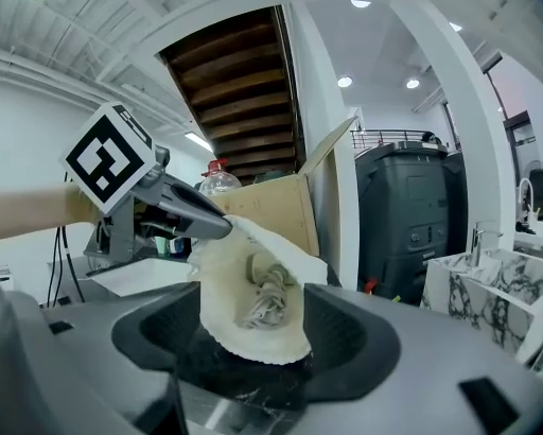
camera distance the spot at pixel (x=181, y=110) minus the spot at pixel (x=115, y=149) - 2076 mm
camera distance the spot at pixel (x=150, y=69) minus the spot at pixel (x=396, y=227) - 286 mm
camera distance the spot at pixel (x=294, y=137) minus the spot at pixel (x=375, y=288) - 1256 mm
